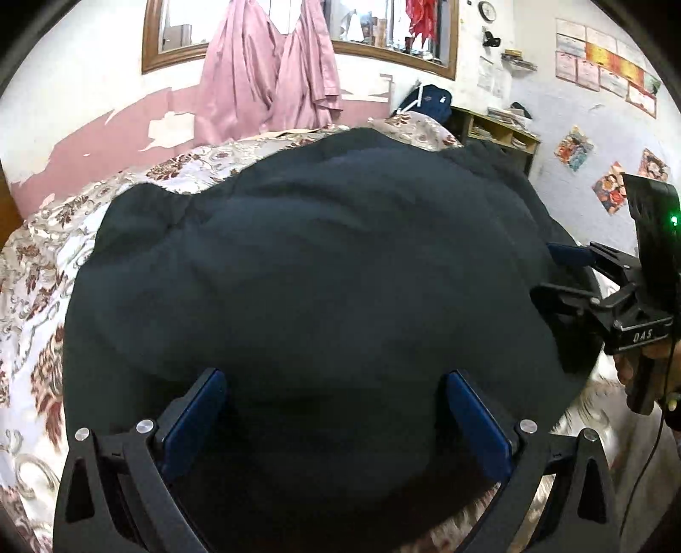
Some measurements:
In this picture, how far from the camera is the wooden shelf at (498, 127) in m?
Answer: 1.152 metres.
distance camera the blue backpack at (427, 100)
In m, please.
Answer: 1.029 metres.
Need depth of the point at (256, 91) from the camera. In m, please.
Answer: 0.817 metres.
